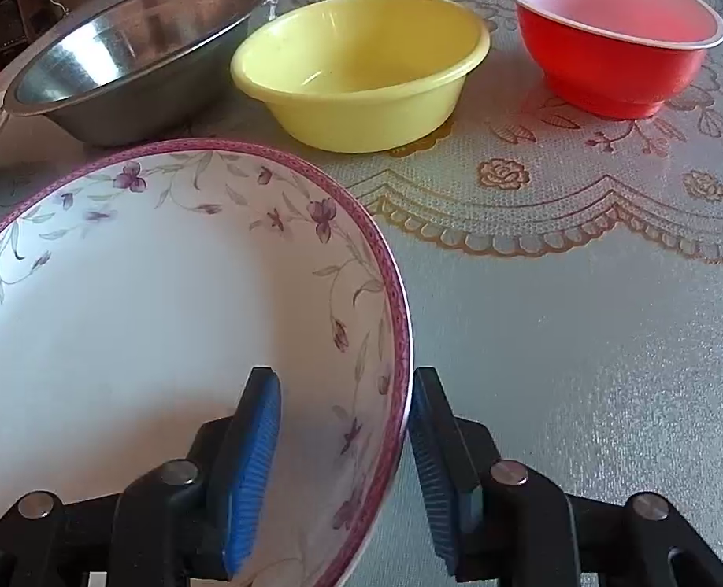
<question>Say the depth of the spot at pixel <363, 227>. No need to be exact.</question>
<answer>0.14 m</answer>
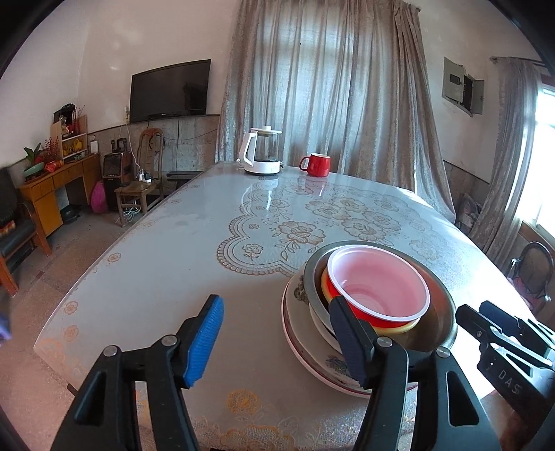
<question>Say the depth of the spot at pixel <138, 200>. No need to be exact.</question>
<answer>1.98 m</answer>
